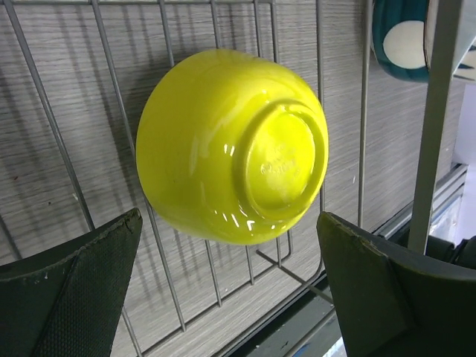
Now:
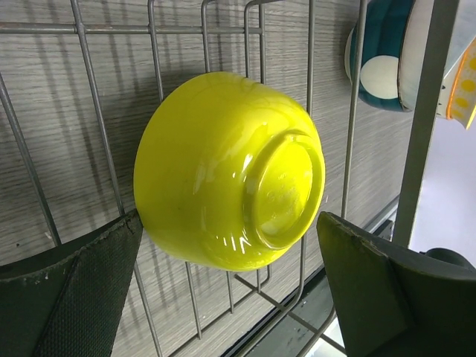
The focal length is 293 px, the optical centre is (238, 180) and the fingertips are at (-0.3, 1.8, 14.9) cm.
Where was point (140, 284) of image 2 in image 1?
[161, 251]
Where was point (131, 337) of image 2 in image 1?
[154, 301]
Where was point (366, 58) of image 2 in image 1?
[389, 26]
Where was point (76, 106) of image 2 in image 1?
[96, 77]
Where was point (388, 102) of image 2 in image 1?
[415, 72]
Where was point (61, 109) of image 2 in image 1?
[82, 80]
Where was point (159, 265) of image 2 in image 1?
[179, 233]
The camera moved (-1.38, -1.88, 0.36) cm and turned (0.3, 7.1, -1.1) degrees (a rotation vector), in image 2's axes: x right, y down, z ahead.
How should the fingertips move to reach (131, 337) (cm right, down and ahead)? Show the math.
Same point in image 1: (154, 301)
Lens distortion: small
Corrected for the turn = (154, 301) rotated by (-0.3, -7.1, 1.1) degrees = (110, 306)
Disparity in y = 306 - 337 = -31 px
Pixels from centre = 306 - 180 = 126 px
Depth = (focal length * move down - pixels from centre * move ahead) / disparity = (293 * (-1.88) - 126 * 0.36) / (-31) = (-550.84 - 45.36) / (-31) = -596.2 / (-31) = 19.2 cm
Right of the camera = (x - centre x) * depth / focal length = (131 - 238) * 19.2 / 293 = -7.0 cm
Down from the camera = (y - centre y) * depth / focal length = (337 - 180) * 19.2 / 293 = 10.3 cm
From the fingertips = (right, down, depth) - fingertips = (-7.0, 10.3, 19.2) - (-0.3, 1.8, 14.9) = (-6.7, 8.5, 4.3) cm
Between the fingers? no
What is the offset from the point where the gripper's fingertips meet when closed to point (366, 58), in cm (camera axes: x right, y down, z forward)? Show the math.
Same point in image 1: (389, 26)
Lens distortion: small
Corrected for the turn = (389, 26) rotated by (-0.3, -7.1, 1.1) degrees = (348, 39)
Disparity in y = 39 - 58 = -19 px
Pixels from centre = 39 - 180 = -141 px
Depth = (focal length * move down - pixels from centre * move ahead) / disparity = (293 * (-1.88) - (-141) * 0.36) / (-19) = (-550.84 - (-50.76)) / (-19) = -500.08 / (-19) = 26.3 cm
Right of the camera ~ 11.6 cm
Down from the camera ~ -11.1 cm
From the fingertips = (right, down, depth) - fingertips = (11.6, -11.1, 26.3) - (-0.3, 1.8, 14.9) = (11.9, -12.9, 11.4) cm
Between the fingers? no
